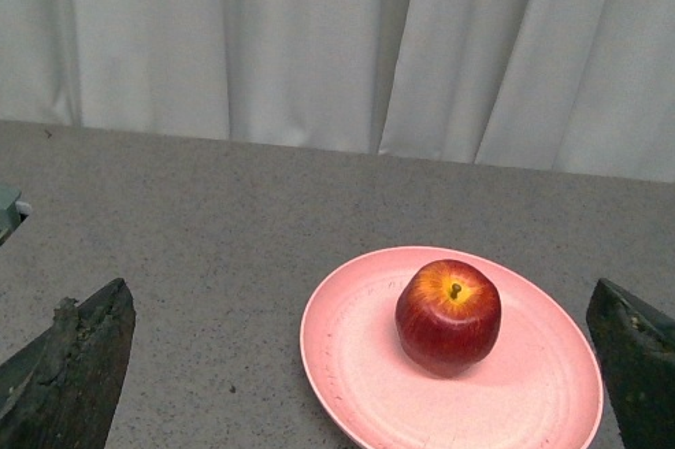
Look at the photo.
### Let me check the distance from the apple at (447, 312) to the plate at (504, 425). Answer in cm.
9.3 centimetres

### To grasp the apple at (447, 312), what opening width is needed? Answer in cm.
7.5 centimetres

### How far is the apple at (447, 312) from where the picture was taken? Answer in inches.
15.4 inches

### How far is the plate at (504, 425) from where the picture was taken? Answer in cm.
39.4 centimetres

